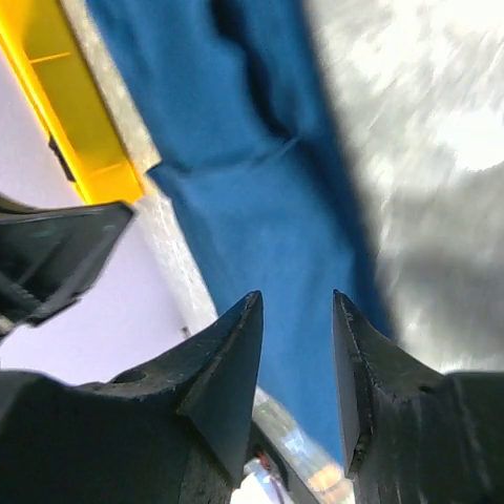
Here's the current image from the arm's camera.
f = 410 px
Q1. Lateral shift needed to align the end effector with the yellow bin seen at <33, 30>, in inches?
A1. My estimate is 10.9 inches to the left.

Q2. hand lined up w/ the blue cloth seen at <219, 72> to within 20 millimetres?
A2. no

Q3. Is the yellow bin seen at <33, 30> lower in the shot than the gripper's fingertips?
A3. No.

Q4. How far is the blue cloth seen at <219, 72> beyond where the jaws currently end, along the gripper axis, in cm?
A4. About 8.6 centimetres along the axis.

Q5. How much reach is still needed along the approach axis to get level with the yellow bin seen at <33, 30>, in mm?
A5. 347 millimetres or so.

